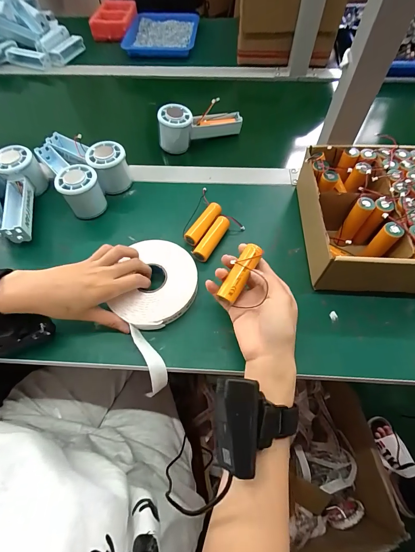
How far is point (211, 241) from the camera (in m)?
0.38
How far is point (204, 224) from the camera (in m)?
0.39
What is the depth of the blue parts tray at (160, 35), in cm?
73.6
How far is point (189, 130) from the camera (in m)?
0.47
